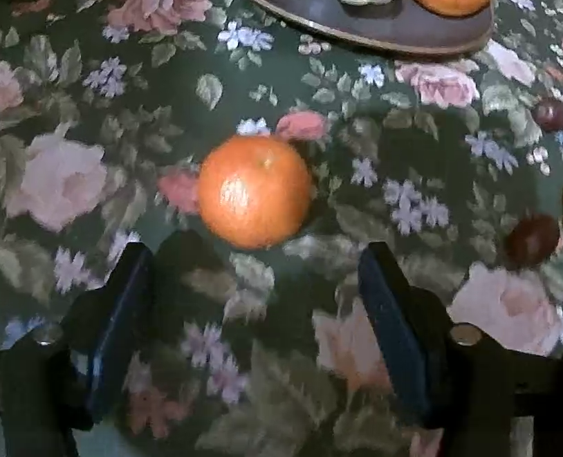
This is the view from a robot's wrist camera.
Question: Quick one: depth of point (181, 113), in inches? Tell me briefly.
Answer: Estimated at 6.7 inches.

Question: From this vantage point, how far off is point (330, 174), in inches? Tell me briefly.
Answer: 6.4 inches, roughly.

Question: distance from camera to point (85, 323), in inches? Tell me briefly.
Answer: Depth: 3.2 inches.

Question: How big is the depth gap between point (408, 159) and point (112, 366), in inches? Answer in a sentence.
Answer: That's about 3.8 inches.

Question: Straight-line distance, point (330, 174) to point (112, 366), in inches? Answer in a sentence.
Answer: I get 4.4 inches.

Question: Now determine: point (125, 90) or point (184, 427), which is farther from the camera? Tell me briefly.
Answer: Point (125, 90).

